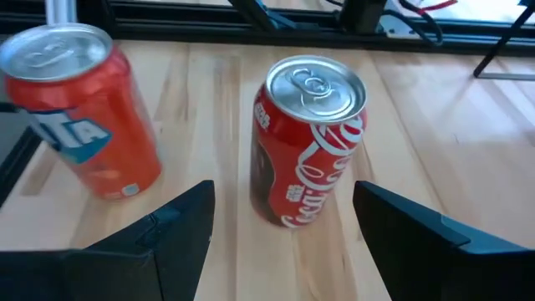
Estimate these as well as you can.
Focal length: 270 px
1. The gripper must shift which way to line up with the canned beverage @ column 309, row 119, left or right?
Right
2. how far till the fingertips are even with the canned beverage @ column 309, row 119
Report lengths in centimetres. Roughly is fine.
3 cm
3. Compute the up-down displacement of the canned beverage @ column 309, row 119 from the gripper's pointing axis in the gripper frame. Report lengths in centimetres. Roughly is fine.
2 cm up
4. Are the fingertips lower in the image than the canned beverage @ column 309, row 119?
Yes
